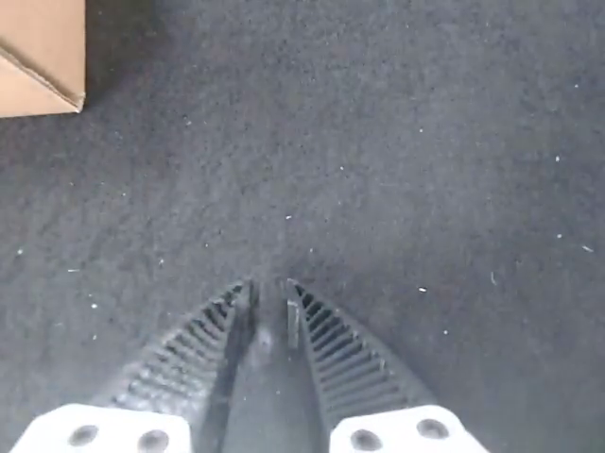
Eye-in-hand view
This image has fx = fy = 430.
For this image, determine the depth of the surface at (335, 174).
5.6 in
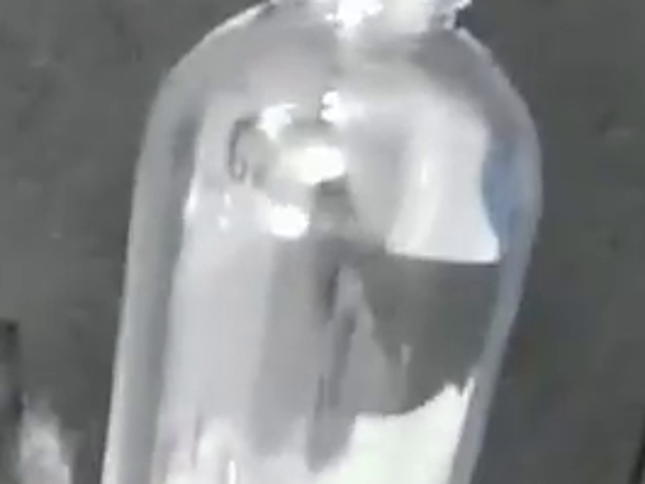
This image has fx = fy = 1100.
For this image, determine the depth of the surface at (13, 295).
5.5 in
